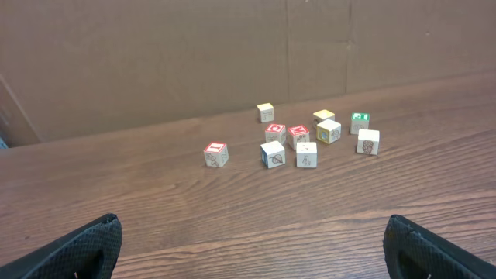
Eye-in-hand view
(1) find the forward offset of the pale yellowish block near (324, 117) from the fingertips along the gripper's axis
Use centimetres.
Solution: ~37.2 centimetres
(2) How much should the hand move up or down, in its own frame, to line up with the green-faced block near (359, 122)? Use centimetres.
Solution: down: 9.8 centimetres
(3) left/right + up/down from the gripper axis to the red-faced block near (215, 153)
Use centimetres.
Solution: left: 5.5 centimetres, then down: 12.9 centimetres
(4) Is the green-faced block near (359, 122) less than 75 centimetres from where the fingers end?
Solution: yep
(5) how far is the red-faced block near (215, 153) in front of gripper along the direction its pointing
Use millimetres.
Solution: ~288 millimetres
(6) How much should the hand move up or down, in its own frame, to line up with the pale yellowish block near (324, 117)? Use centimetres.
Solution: down: 9.7 centimetres
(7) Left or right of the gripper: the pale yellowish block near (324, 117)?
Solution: right
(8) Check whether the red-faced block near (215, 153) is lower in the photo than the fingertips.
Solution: nope
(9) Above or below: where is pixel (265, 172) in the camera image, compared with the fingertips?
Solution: above
